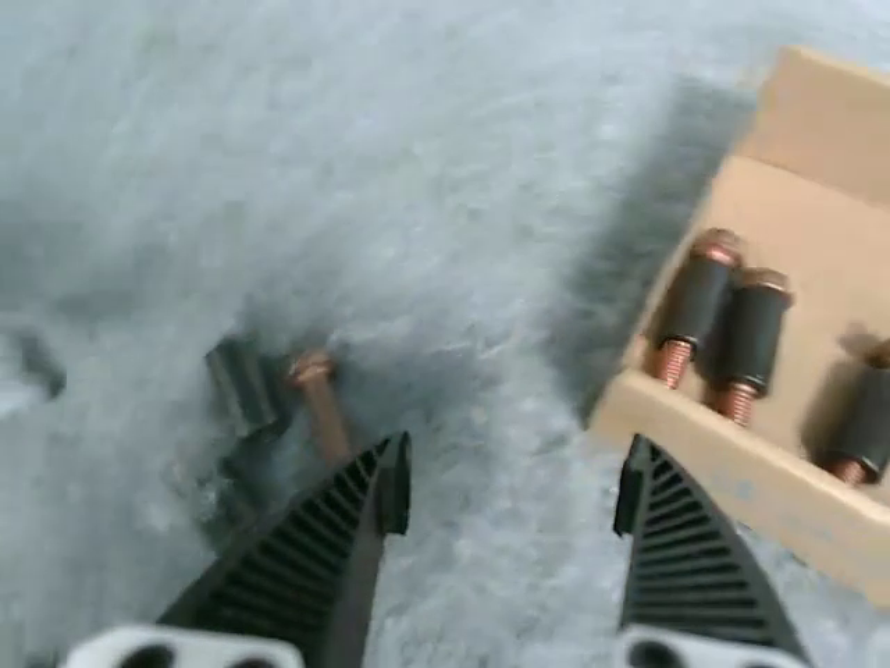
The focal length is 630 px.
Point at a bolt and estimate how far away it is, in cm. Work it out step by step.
Position in the image: (310, 372)
Edge pixels: (307, 352), (328, 462)
Size in the image = √((328 − 307)² + (462 − 352)²) = 112 px
True size ≈ 3.8 cm
Depth = focal length × true size / size in the image = 630 × 3.8 / 112 = 21.4 cm
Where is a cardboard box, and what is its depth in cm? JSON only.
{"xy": [801, 188], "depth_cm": 25.4}
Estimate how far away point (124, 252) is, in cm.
24.6
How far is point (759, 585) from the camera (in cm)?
8.4
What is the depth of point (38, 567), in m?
0.194
